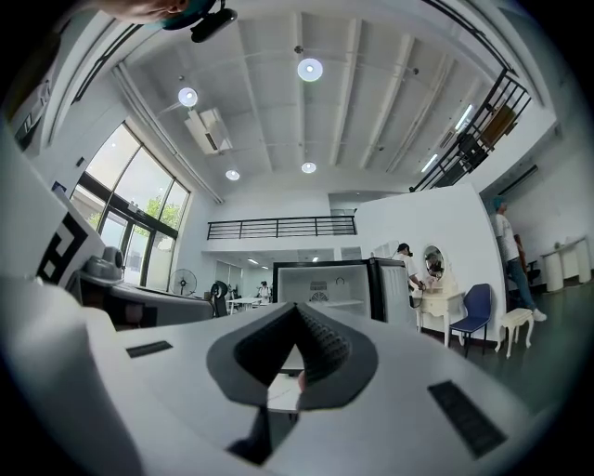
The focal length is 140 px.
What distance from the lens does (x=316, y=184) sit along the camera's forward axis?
546.5 centimetres

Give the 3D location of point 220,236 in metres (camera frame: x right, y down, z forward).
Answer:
(-2.954, 0.090, 5.019)

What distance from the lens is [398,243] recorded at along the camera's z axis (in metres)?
2.530

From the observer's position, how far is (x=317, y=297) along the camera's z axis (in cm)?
70.7

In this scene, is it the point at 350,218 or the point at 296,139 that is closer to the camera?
the point at 296,139

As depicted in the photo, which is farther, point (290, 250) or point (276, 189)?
point (276, 189)

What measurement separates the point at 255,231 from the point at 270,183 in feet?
7.309

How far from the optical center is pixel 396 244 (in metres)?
2.533

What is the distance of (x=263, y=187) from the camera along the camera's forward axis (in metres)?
5.673

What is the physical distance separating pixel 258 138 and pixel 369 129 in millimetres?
3889

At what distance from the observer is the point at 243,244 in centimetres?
484.4

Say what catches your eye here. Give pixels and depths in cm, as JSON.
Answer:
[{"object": "fridge", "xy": [339, 284], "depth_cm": 72.7}]

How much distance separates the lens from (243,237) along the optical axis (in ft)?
16.211

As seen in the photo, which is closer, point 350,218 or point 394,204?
point 394,204

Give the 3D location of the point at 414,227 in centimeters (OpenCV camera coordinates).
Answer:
(213.8, -12.6, 211.1)

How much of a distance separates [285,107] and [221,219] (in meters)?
4.608

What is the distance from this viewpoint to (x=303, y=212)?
16.728 ft

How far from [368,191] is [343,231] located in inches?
80.83
